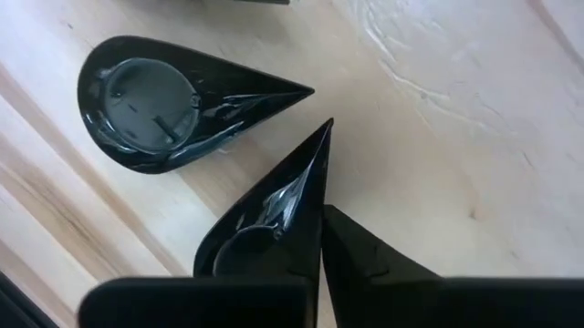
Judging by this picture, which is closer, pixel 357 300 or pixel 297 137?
pixel 357 300

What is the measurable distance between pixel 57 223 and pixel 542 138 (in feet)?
0.77

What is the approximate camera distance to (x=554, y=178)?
10.2 centimetres

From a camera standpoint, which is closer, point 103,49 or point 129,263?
point 103,49

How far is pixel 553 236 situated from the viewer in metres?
0.11

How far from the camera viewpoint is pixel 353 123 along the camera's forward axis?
11.3 centimetres

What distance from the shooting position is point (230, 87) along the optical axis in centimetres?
9.7

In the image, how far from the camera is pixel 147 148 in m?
0.10

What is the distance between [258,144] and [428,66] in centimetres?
7.0

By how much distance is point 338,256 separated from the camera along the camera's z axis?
78 millimetres

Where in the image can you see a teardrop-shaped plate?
(265, 214)

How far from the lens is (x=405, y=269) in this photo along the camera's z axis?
0.200ft

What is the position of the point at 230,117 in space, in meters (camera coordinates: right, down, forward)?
(-0.021, -0.016, 0.099)

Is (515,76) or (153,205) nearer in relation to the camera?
(515,76)

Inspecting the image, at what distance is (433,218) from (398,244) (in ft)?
0.06

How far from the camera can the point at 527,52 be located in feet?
0.30

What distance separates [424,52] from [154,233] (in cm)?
14.9

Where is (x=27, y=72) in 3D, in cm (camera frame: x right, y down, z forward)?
(-12.7, -4.5, 14.1)
